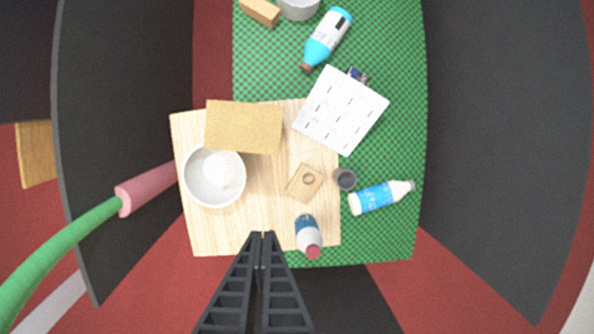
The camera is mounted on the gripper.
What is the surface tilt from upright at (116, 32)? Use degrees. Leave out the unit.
0
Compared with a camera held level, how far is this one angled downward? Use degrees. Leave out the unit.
79
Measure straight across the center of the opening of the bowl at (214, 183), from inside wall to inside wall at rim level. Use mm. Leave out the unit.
139
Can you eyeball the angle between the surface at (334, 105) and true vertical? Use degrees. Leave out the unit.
58
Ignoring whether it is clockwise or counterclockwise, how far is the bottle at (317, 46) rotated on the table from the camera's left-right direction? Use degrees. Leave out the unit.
57
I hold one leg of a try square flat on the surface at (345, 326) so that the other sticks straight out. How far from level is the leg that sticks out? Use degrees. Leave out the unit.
0
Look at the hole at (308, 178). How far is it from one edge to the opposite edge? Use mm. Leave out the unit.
31
